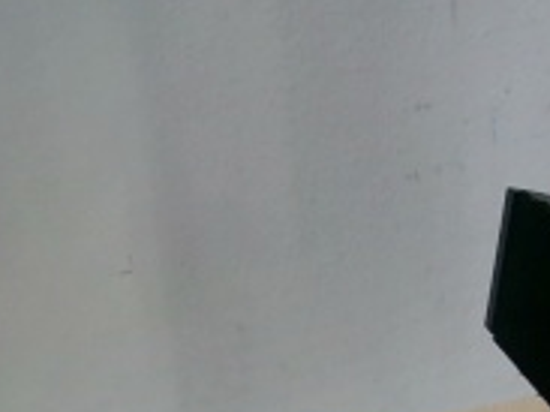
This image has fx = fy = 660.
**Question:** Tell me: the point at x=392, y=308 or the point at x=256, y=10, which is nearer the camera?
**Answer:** point at x=256, y=10

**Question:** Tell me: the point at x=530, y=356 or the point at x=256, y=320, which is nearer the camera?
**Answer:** point at x=530, y=356

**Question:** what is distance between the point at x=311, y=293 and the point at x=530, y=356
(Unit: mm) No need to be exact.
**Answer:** 166

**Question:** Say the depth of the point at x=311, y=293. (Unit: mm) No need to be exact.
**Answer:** 271

